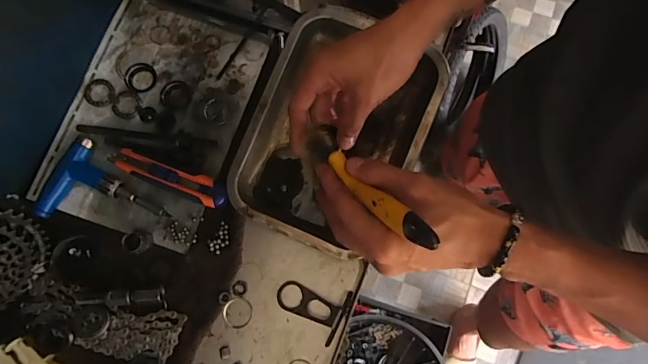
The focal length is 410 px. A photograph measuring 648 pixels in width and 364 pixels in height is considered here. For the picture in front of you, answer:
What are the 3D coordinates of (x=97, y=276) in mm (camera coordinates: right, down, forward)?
(-266, 111, 480)

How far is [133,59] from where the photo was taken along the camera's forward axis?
1.746 ft

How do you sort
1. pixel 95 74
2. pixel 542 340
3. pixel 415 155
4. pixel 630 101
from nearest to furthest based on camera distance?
pixel 630 101 < pixel 415 155 < pixel 95 74 < pixel 542 340

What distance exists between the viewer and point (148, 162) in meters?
0.489

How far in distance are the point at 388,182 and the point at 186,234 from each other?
279 mm

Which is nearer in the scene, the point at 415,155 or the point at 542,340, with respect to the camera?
the point at 415,155

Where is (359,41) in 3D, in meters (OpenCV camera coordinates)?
(0.030, -0.122, 0.355)

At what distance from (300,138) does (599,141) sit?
260 millimetres

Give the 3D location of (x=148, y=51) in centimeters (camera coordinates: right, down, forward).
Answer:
(-23.1, -17.1, 53.7)

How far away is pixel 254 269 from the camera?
0.481 metres

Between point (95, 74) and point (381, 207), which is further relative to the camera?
point (95, 74)

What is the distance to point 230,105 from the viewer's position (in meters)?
0.524

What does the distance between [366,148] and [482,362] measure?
1.094 m

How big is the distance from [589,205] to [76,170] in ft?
1.819

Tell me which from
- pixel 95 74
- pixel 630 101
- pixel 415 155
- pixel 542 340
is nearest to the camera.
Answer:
pixel 630 101

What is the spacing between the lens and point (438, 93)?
1.487ft

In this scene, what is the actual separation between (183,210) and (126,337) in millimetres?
155

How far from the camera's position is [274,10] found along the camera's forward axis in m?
0.547

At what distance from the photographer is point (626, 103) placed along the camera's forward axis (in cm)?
29.5

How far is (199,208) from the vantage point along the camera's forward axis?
49.1 centimetres

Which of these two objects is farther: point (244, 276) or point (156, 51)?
point (156, 51)

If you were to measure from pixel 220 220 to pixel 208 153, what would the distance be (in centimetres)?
8.6

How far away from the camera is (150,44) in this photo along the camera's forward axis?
0.542 metres
